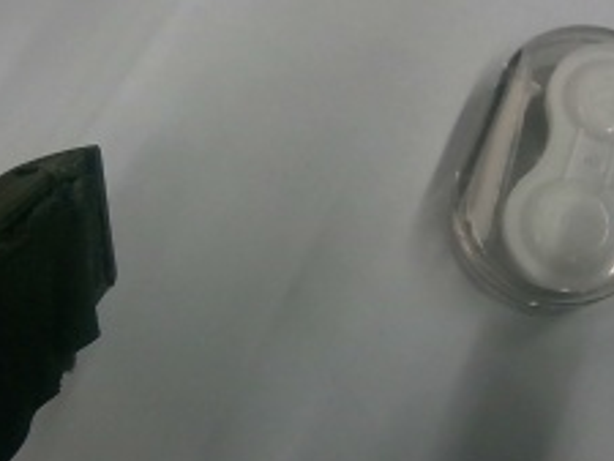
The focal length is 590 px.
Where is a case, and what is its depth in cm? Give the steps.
Location: (566, 181)
Edges: (521, 306), (600, 28)
Size in the image = sqrt((600 - 521)^2 + (306 - 28)^2) = 289 px
True size ≈ 6.4 cm
Distance = focal length * true size / size in the image = 590 * 6.4 / 289 = 13.1 cm
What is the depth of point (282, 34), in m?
0.157
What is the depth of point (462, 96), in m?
0.147
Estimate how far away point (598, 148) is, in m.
0.122
